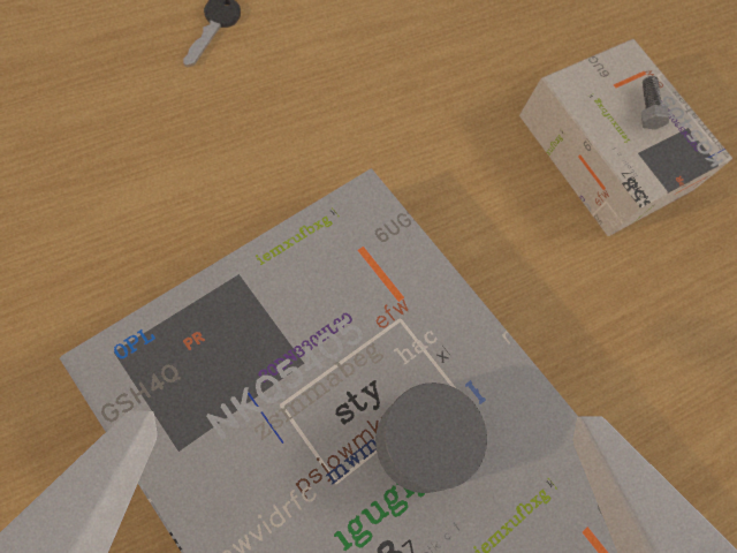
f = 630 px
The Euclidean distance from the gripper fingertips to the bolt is 0.25 meters.
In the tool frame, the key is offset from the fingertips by 0.09 meters to the left, 0.08 meters up and 0.26 meters forward.
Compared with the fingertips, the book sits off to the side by 0.02 meters to the left.
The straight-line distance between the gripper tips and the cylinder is 0.08 meters.
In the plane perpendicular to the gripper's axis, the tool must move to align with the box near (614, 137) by 0.13 meters to the right and 0.03 meters up.
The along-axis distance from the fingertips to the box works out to 0.19 meters.
